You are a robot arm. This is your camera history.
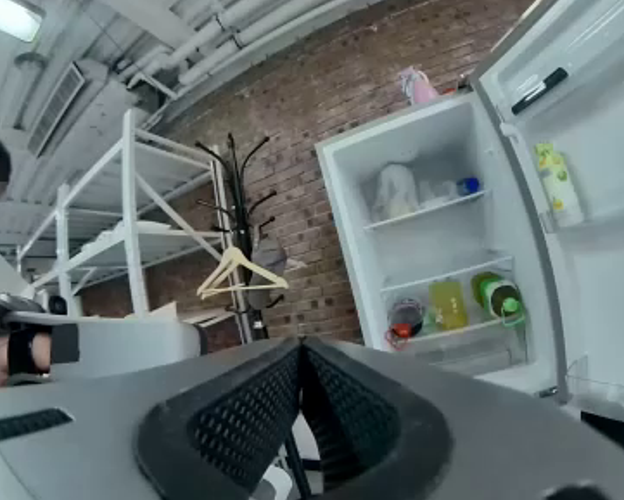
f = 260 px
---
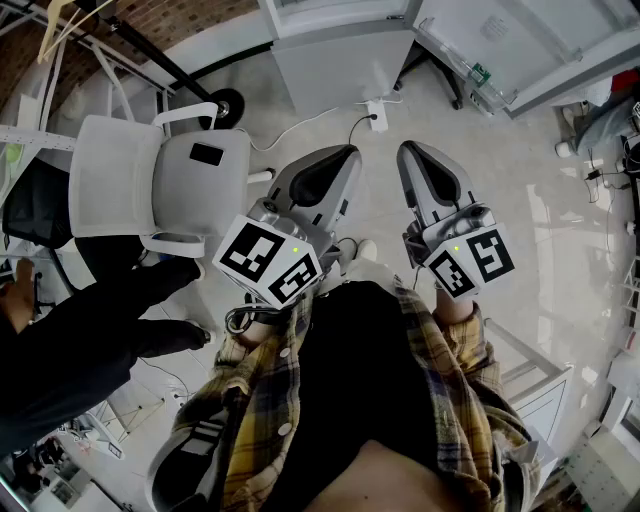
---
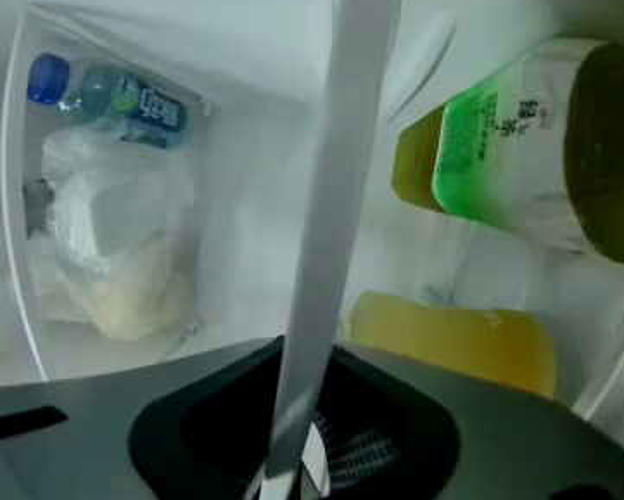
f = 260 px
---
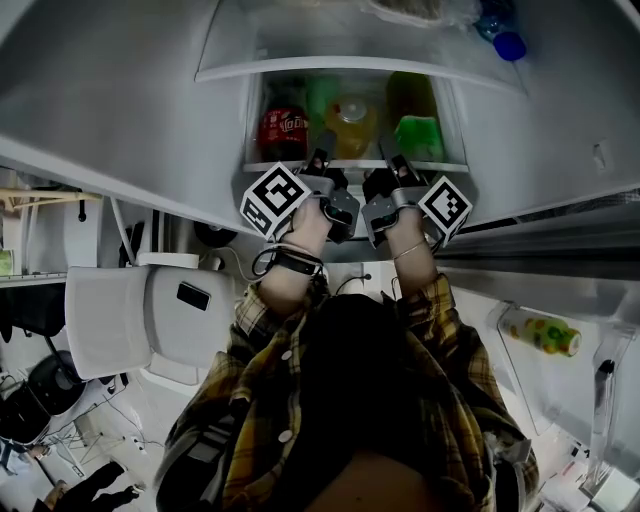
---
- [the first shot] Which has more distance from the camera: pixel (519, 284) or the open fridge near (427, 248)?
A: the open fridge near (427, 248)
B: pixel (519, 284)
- A
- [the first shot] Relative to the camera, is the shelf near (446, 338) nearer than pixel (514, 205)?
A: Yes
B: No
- B
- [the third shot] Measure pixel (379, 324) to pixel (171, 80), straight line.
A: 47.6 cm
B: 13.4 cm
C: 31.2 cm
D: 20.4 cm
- C
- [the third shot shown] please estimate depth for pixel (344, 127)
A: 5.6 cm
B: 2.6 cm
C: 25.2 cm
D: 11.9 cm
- A
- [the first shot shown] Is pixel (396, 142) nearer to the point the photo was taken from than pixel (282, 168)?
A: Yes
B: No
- A
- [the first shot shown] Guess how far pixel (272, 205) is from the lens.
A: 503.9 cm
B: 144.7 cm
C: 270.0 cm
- B
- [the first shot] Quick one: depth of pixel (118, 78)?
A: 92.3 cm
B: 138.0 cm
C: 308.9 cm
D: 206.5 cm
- B
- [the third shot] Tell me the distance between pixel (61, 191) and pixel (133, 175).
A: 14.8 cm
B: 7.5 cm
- B
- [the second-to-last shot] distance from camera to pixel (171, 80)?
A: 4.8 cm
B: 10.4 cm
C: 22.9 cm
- C
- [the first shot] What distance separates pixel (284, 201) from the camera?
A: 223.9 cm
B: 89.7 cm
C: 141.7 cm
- C
